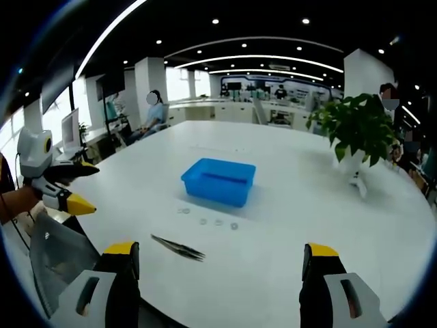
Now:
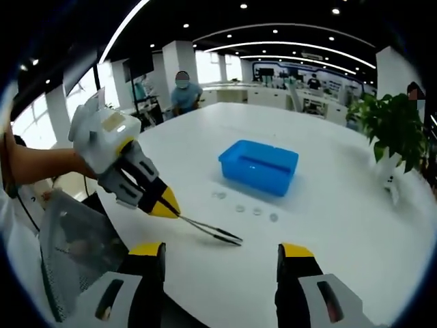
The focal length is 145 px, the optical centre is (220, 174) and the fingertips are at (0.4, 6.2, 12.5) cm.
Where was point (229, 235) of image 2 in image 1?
[192, 251]
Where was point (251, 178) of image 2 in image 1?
[212, 193]
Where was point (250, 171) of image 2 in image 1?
[211, 187]
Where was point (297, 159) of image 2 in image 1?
[254, 171]
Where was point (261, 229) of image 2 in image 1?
[222, 239]
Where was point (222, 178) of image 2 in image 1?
[186, 195]
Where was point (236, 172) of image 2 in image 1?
[198, 189]
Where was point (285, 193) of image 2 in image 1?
[244, 203]
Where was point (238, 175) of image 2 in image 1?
[200, 192]
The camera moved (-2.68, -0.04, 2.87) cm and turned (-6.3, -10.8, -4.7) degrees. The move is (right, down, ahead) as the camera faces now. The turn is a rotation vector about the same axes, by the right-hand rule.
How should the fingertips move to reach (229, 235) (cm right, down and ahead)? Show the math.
Same point in image 1: (192, 251)
Lens distortion: too large to triangulate
Estimated depth ≈ 22.9 cm
Right of the camera ≈ 1.5 cm
Down from the camera ≈ 10.4 cm
Offset = (right, down, depth) - fingertips = (1.5, 10.4, 22.9) - (0.4, 6.2, 12.5) = (1.1, 4.2, 10.4) cm
Between the fingers? no
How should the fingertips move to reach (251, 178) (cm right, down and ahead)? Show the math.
Same point in image 1: (212, 193)
Lens distortion: too large to triangulate
Estimated depth ≈ 30.9 cm
Right of the camera ≈ 6.8 cm
Down from the camera ≈ 1.0 cm
Offset = (right, down, depth) - fingertips = (6.8, 1.0, 30.9) - (0.4, 6.2, 12.5) = (6.4, -5.2, 18.4) cm
Between the fingers? no
